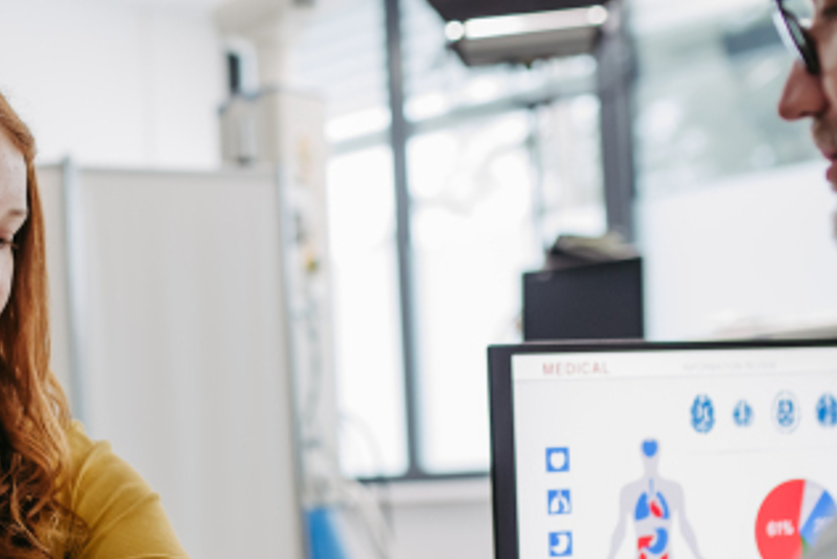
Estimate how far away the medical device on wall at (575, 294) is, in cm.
163.3
